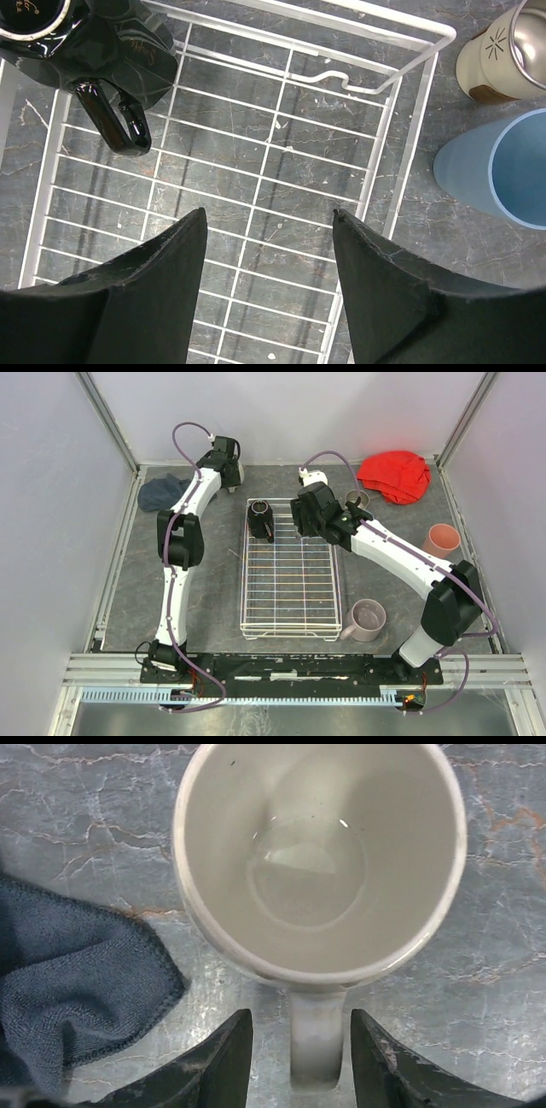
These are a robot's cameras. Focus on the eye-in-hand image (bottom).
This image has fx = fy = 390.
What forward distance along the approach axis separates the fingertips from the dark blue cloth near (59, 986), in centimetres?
2.8
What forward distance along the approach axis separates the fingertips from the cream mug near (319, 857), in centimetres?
7.8
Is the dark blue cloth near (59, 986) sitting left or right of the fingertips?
left
